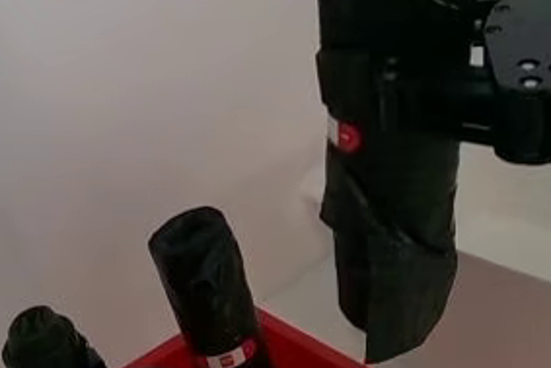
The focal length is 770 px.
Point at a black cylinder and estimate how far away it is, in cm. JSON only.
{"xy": [195, 250], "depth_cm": 39.3}
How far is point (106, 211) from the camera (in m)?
0.55
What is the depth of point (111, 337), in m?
0.58
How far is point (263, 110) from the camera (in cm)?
60.4
